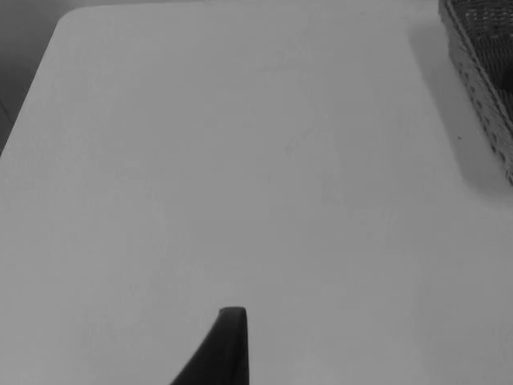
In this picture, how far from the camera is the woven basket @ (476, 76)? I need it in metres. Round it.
0.52
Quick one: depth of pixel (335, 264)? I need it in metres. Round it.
0.45
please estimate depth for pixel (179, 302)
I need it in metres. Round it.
0.44
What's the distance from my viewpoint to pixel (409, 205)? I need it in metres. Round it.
0.49
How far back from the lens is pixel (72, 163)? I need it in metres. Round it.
0.55
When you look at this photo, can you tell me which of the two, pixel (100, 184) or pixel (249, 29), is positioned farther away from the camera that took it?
pixel (249, 29)
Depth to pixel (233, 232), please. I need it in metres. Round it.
0.48
